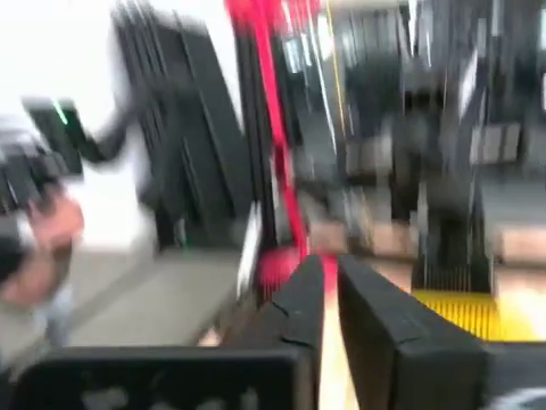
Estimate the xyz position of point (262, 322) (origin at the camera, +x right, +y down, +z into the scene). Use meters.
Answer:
(-0.002, 0.021, 0.065)

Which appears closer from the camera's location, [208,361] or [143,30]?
[208,361]

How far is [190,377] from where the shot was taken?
0.04 meters

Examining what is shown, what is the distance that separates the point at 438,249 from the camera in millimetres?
675

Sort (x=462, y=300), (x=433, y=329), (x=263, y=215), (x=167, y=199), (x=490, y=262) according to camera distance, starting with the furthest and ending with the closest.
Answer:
(x=167, y=199), (x=263, y=215), (x=490, y=262), (x=462, y=300), (x=433, y=329)

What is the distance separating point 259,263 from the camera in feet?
2.40

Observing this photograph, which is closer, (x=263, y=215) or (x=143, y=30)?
(x=263, y=215)

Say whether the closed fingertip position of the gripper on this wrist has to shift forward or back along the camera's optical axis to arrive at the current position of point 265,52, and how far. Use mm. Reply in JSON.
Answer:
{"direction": "forward", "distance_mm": 312}

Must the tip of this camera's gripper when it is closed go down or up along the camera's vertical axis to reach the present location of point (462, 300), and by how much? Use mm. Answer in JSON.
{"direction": "down", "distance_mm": 129}

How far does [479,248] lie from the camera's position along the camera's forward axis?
2.148ft

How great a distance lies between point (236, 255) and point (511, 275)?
1.824ft

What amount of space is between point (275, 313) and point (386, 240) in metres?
0.75

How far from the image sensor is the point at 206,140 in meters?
3.12

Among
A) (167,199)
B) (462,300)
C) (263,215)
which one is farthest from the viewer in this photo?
(167,199)

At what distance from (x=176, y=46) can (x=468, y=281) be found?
9.448 feet

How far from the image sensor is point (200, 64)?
10.073ft

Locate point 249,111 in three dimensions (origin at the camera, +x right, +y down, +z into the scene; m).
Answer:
(-0.042, -0.174, 0.687)

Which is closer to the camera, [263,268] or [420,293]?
[420,293]

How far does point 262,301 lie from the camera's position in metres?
0.63

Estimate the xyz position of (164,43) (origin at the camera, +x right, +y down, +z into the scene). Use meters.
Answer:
(-0.808, -1.205, 2.802)

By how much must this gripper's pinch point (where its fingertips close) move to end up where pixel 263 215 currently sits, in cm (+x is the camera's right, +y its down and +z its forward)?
(-3.6, 0.3, 64.4)

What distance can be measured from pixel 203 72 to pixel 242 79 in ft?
8.57

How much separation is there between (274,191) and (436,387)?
27.86 inches

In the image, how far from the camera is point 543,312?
0.50m

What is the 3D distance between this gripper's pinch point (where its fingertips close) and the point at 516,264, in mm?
675

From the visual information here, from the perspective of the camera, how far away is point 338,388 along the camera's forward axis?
0.43m

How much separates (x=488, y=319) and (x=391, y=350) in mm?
548
